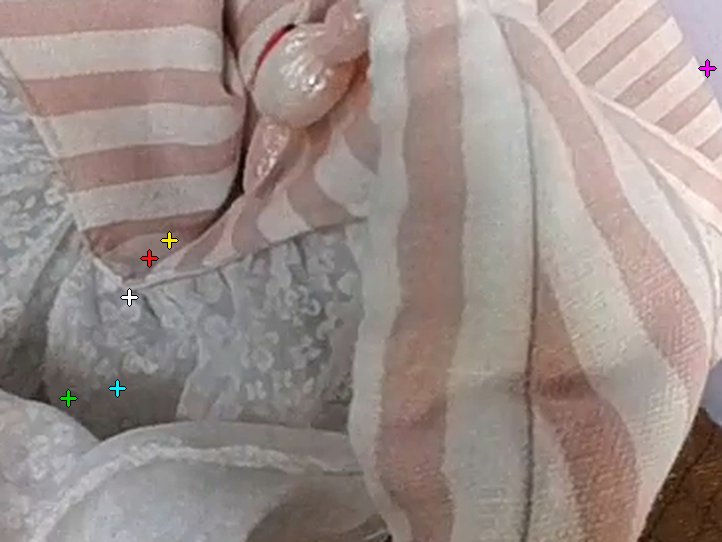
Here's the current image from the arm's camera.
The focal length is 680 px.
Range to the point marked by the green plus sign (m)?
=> 0.175 m.
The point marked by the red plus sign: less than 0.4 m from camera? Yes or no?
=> Yes.
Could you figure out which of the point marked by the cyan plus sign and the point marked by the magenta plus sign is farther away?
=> The point marked by the magenta plus sign.
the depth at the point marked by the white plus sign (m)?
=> 0.179 m.
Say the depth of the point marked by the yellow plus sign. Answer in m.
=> 0.182 m.
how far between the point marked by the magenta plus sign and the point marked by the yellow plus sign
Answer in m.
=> 0.358 m.
